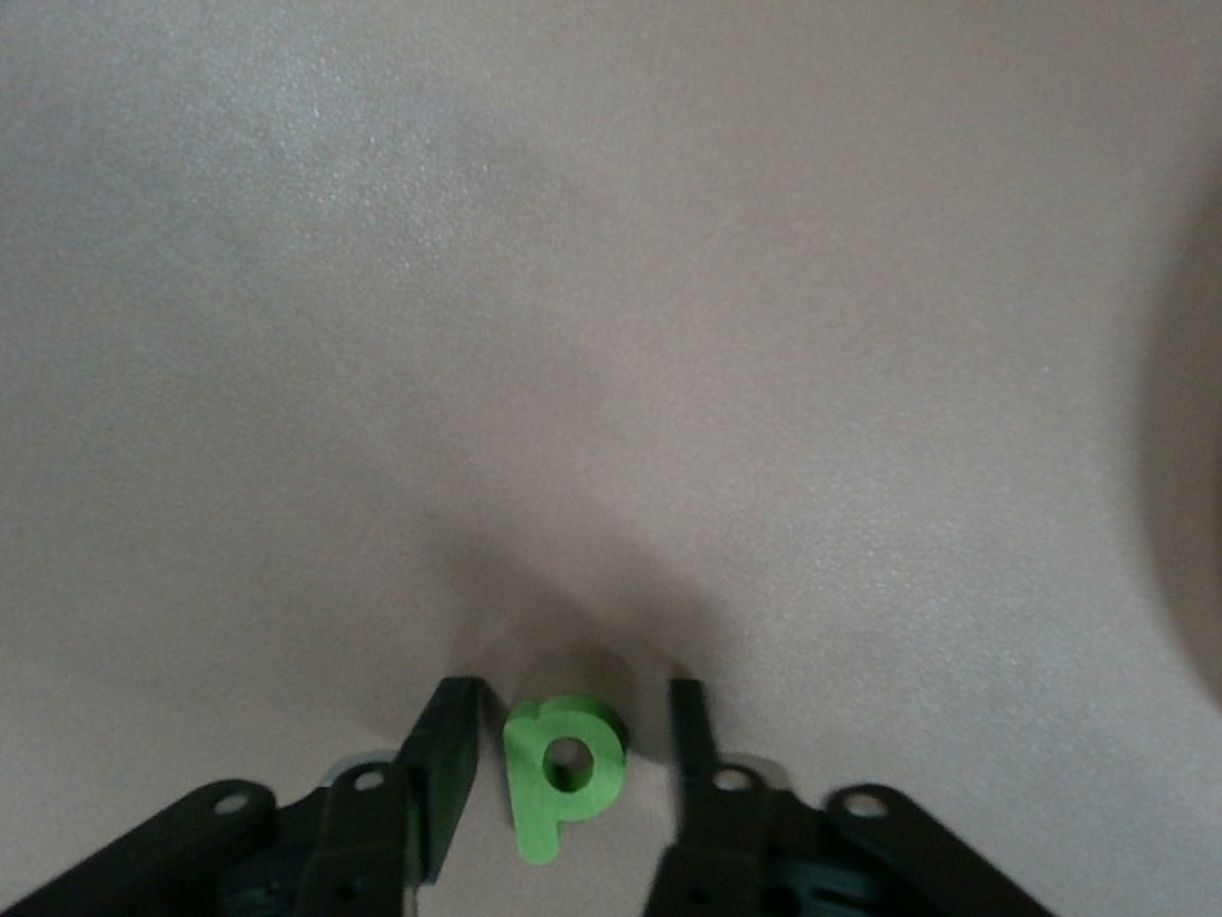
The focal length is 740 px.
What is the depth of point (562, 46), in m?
0.142
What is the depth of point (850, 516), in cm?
15.2
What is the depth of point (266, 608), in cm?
15.2
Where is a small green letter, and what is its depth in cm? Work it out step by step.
Location: (548, 793)
Endpoints: (511, 786), (622, 770)
Size in pixels = sqrt((622 - 511)**2 + (786 - 770)**2) = 112 px
Actual size ~ 2.3 cm
Depth = focal length * actual size / size in pixels = 740 * 2.3 / 112 = 15.2 cm
